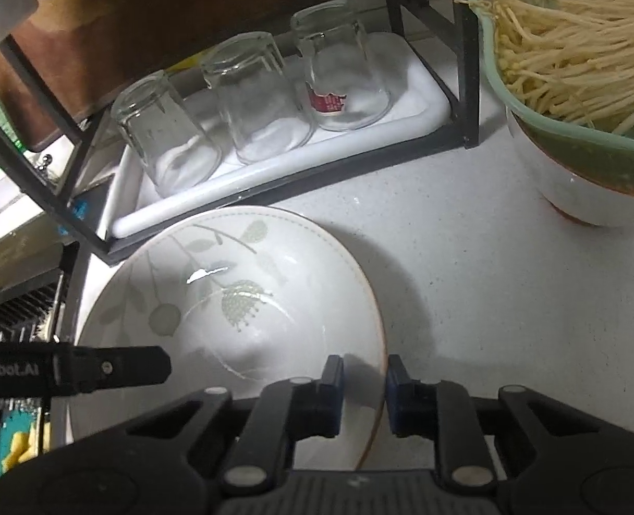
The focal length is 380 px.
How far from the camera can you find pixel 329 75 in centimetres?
24.8

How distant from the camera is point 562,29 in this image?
0.395 ft

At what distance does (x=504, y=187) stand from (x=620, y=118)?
0.098 m

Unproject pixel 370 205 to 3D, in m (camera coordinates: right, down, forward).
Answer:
(0.033, -0.032, 0.235)

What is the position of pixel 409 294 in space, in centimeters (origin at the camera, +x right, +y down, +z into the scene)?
(4.8, 1.9, 19.7)

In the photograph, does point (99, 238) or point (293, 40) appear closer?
point (293, 40)

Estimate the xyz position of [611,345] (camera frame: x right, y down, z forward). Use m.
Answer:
(0.145, 0.044, 0.147)

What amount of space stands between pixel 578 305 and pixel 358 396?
12.4 centimetres

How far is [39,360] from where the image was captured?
0.104 meters

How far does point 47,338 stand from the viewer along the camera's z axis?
0.308 m

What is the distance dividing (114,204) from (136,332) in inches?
5.46

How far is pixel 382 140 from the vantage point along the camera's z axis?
23.6 centimetres

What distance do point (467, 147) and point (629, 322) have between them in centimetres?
15.1

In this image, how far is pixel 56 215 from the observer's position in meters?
0.224

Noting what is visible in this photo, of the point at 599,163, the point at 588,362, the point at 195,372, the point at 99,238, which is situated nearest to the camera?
the point at 599,163

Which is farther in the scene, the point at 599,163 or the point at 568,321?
the point at 568,321

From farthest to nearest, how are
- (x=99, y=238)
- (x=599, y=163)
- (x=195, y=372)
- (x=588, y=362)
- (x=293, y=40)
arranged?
(x=99, y=238), (x=293, y=40), (x=195, y=372), (x=588, y=362), (x=599, y=163)

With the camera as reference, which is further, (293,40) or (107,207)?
(107,207)

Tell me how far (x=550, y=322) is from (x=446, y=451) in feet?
0.461

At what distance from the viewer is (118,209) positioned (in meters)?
0.284

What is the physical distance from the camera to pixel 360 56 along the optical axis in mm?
241

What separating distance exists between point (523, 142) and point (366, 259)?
106mm

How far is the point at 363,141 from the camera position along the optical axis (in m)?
0.237
